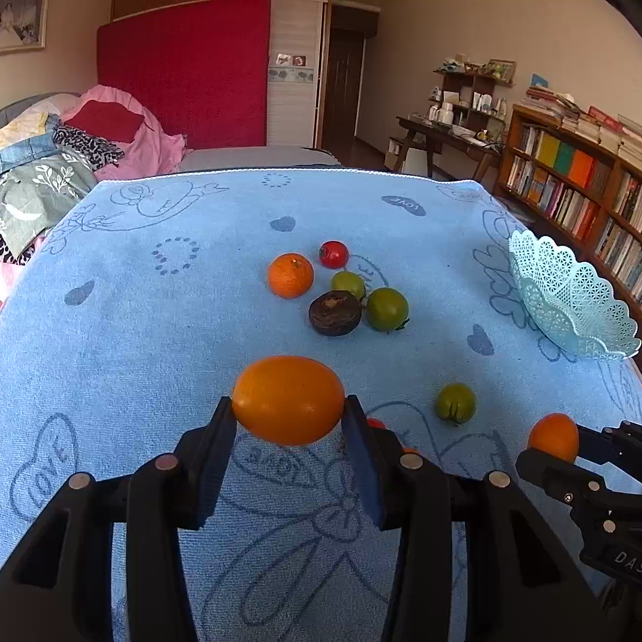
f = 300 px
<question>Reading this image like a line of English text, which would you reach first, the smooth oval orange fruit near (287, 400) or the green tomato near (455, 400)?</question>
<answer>The smooth oval orange fruit.</answer>
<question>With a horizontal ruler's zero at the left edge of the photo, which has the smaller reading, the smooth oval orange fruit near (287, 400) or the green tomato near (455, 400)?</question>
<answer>The smooth oval orange fruit.</answer>
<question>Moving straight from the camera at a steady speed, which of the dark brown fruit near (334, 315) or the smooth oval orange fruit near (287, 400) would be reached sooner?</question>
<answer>The smooth oval orange fruit.</answer>
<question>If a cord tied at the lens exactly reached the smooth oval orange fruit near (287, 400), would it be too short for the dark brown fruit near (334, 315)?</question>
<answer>Yes.</answer>
